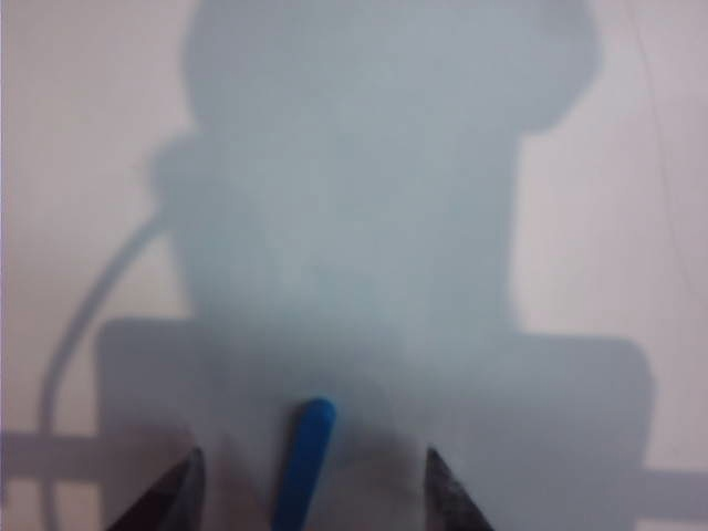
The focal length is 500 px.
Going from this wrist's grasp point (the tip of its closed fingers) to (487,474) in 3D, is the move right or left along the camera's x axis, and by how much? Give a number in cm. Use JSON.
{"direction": "right", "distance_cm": 3.6}

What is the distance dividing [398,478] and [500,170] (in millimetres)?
69

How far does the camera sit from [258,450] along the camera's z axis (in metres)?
0.11

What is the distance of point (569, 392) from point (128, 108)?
109 mm

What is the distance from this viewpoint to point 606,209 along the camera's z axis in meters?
0.10

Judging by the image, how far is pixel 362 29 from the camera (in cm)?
10.0

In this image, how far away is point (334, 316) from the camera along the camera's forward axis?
0.11m

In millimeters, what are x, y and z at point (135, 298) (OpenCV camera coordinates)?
(-49, 7, 110)

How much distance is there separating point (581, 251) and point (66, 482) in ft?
0.41

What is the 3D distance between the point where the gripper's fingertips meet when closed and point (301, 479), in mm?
16

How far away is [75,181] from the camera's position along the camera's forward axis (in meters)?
0.11

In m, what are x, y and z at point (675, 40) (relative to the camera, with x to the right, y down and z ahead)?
(0.060, -0.042, 0.095)

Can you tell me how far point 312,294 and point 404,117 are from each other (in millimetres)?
41

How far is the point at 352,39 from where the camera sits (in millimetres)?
100

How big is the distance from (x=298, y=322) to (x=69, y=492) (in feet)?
0.22

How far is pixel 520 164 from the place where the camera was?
0.329 feet

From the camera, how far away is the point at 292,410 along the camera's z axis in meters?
0.11

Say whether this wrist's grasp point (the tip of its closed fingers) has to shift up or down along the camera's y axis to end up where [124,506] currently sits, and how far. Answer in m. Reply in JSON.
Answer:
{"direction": "down", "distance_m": 0.018}

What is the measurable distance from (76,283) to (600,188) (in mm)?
112

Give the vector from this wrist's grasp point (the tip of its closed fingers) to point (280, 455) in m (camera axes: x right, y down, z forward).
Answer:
(-0.009, 0.005, 0.016)

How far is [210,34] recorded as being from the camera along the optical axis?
10.3 cm

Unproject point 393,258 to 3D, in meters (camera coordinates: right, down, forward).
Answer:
(0.007, -0.001, 0.105)
